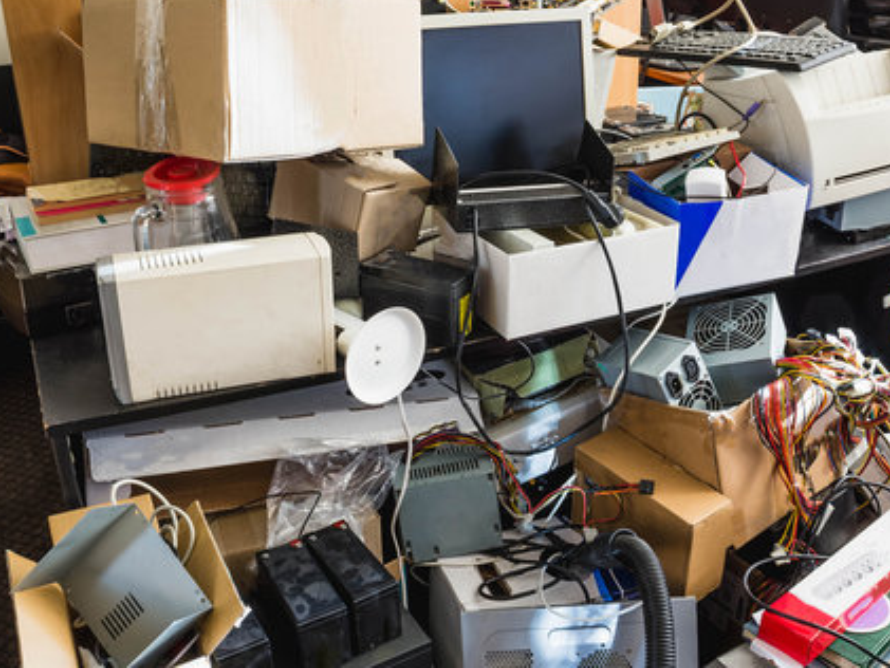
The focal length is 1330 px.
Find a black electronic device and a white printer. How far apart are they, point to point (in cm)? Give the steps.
Black electronic device: pixel (751, 53), depth ≈ 228.1 cm
White printer: pixel (846, 121), depth ≈ 219.9 cm
Difference in the image plane ≈ 19.1 cm
Depth difference = 228.1 − 219.9 = 8.2 cm
Total distance = √(difference in the image plane² + depth difference²) = √(19.1² + 8.2²) = 20.8 cm
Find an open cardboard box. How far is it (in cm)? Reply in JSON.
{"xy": [569, 273], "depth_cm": 191.2}
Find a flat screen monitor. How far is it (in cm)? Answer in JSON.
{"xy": [506, 89], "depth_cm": 207.3}
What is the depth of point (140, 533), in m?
1.69
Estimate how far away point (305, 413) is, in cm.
200.7
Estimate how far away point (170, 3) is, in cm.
177.8
